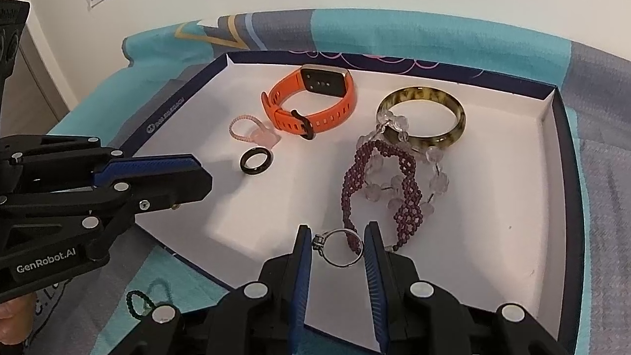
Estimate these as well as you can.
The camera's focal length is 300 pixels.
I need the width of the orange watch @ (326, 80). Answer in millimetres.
Best guess: 66 millimetres.

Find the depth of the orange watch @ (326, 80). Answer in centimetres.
Roughly 22.9 centimetres.

